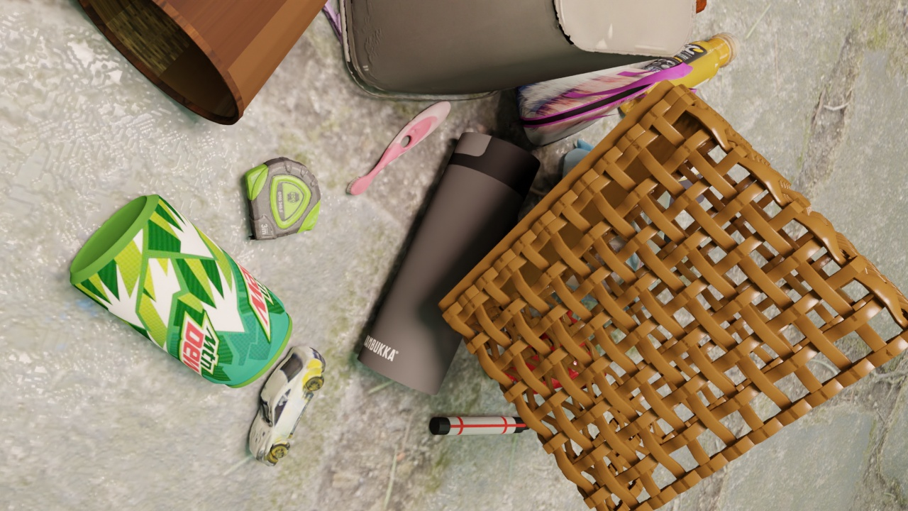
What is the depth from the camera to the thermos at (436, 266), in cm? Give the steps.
Opposite edges: (505, 140), (393, 381)
Actual span across the view ≈ 25.2 cm
Span in pixels = √((505 - 393)² + (381 - 140)²) = 266 px
Focal length ≈ 650 px
Distance = focal length × actual span / span in pixels = 650 × 25.2 / 266 = 61.6 cm
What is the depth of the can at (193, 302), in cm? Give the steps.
Opposite edges: (100, 227), (272, 365)
Actual span across the view ≈ 16.5 cm
Span in pixels = √((272 - 100)² + (365 - 227)²) = 221 px
Distance = focal length × actual span / span in pixels = 650 × 16.5 / 221 = 48.5 cm
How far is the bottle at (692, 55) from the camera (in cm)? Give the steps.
Opposite edges: (622, 117), (726, 33)
Actual span across the view ≈ 16.1 cm
Span in pixels = √((726 - 622)² + (117 - 33)²) = 134 px
Distance = focal length × actual span / span in pixels = 650 × 16.1 / 134 = 78.1 cm
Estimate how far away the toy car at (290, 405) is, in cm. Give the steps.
Opposite edges: (311, 347), (254, 458)
Actual span across the view ≈ 10.8 cm
Span in pixels = √((311 - 254)² + (458 - 347)²) = 125 px
Distance = focal length × actual span / span in pixels = 650 × 10.8 / 125 = 56.2 cm
